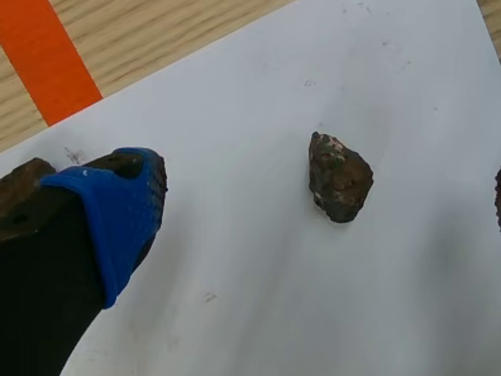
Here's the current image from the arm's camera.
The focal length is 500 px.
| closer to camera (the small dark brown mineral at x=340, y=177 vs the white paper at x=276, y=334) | small dark brown mineral |
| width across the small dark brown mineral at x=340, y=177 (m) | 0.02 |
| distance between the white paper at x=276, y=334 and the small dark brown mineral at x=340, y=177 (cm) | 7 |
